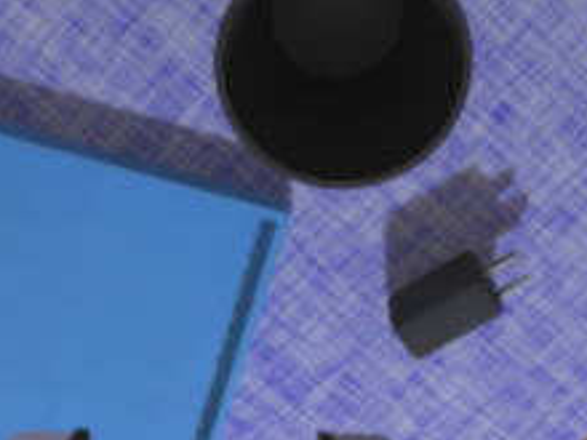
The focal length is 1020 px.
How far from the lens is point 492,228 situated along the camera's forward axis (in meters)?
0.45

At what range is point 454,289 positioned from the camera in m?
0.43

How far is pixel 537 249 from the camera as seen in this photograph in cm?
45.7

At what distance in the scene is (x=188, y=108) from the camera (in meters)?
0.43

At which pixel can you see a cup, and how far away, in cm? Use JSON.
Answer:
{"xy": [342, 62], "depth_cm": 42.2}

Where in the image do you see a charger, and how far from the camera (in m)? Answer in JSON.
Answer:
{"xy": [449, 302], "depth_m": 0.432}

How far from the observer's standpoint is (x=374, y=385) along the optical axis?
485mm

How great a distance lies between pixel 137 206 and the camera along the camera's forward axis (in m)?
0.45

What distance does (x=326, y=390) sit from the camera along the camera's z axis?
0.49m

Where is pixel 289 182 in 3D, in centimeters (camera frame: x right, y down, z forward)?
(-0.2, -1.6, 44.7)

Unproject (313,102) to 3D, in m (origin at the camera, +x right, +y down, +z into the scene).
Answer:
(0.008, -0.046, 0.398)

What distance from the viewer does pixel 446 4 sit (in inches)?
12.85
